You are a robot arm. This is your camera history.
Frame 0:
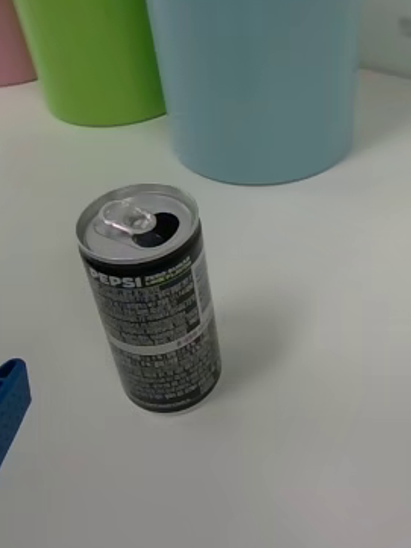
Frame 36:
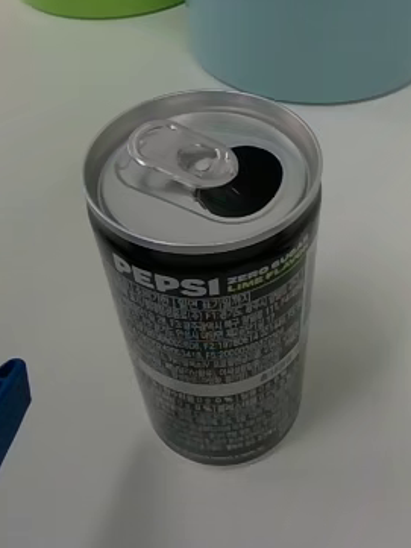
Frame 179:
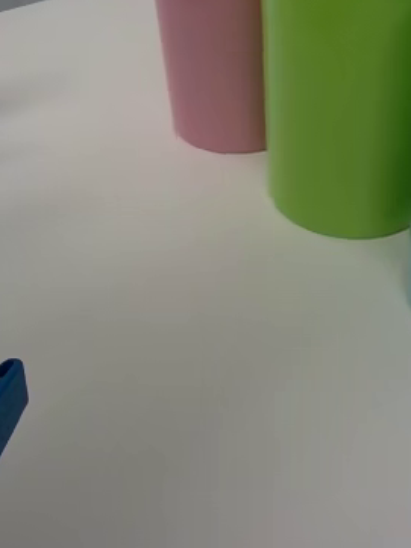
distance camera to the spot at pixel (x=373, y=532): 325 millimetres
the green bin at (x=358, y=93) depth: 393 millimetres
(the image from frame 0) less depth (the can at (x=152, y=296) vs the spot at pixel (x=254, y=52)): the can at (x=152, y=296)
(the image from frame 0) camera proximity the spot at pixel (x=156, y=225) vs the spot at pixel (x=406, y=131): the spot at pixel (x=156, y=225)
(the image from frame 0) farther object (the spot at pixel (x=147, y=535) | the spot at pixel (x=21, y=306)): the spot at pixel (x=21, y=306)
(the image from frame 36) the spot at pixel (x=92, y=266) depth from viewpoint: 244 millimetres
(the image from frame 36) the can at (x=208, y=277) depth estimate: 119 millimetres
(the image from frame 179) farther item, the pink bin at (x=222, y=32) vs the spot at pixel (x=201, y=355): the pink bin at (x=222, y=32)
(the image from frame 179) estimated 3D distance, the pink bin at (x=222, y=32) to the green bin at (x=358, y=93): 164 millimetres
